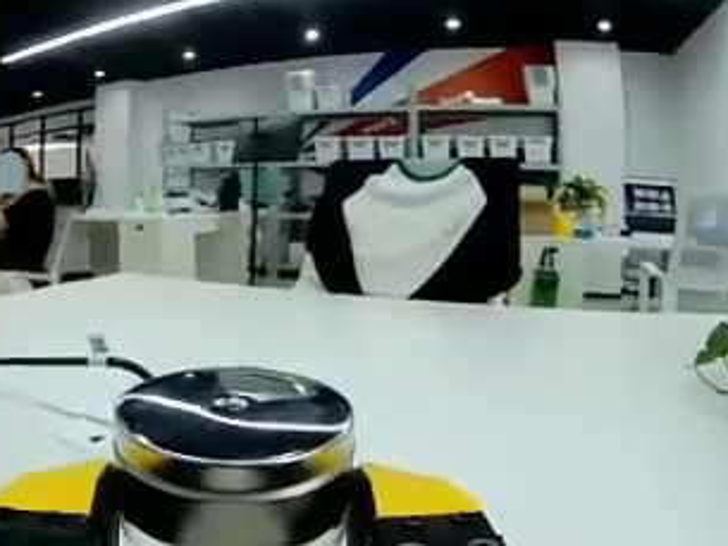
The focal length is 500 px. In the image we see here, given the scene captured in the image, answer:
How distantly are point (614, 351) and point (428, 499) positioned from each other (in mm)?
567

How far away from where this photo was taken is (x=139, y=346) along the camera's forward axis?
0.519 metres

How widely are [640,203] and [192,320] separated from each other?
269.6 cm

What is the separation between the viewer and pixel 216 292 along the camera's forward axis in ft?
2.840

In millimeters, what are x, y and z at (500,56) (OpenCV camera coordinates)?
(1506, -2158, 4752)

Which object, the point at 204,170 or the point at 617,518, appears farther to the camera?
the point at 204,170

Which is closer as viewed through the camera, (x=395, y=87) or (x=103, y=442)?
(x=103, y=442)

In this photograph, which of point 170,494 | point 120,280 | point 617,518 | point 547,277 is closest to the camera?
point 170,494

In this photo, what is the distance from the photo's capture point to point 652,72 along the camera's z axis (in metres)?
4.233

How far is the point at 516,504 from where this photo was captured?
0.887 ft

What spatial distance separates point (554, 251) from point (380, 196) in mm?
1664

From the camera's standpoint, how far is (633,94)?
4320 millimetres

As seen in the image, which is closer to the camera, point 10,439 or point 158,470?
point 158,470

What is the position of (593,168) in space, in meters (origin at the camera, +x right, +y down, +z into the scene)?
(2.218, -0.923, 4.368)

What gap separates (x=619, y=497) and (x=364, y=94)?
5.347 m

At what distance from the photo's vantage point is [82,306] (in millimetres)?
675

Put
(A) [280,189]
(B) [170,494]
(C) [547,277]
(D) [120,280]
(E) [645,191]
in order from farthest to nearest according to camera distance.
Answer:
(A) [280,189], (E) [645,191], (C) [547,277], (D) [120,280], (B) [170,494]

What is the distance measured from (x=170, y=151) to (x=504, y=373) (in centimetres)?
571.3

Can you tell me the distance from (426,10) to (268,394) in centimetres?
528.0

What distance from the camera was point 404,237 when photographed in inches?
38.54

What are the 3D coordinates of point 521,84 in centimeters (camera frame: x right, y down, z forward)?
(167.3, -182.4, 468.8)

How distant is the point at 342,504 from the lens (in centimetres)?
10.3

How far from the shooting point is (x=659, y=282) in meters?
1.773
